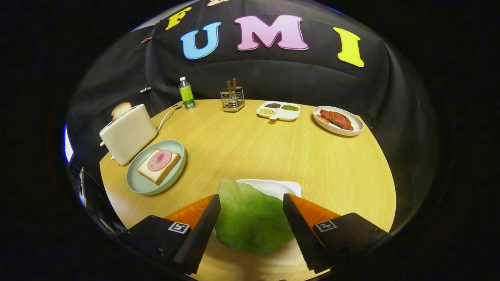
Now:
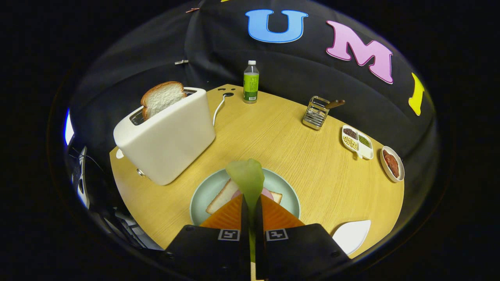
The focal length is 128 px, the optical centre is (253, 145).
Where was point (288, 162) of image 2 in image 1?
[196, 137]
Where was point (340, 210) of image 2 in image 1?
[237, 165]
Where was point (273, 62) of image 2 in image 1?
[205, 73]
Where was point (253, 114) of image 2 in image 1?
[188, 116]
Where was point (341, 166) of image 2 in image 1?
[249, 131]
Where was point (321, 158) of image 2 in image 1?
[228, 129]
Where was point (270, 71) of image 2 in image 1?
[205, 81]
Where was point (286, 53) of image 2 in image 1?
[211, 62]
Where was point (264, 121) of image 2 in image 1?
[193, 118]
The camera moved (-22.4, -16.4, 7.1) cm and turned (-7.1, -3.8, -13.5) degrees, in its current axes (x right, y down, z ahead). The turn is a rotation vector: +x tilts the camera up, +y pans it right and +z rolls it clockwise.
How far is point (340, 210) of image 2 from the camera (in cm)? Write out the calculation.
Same point in image 1: (237, 165)
Lens distortion: too large to triangulate
Depth by eye ≈ 20.8 cm
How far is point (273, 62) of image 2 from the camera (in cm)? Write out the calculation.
Same point in image 1: (205, 73)
Lens distortion: too large to triangulate
Depth by eye ≈ 50.6 cm
